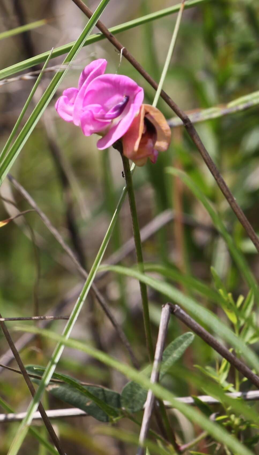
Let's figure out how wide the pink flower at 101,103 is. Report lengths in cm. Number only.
2.2
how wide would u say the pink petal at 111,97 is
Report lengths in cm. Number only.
1.4
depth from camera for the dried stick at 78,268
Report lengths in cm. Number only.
20.1
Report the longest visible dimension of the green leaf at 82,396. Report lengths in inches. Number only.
1.1
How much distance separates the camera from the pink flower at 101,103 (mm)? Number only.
159
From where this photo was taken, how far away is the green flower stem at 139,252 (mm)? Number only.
163
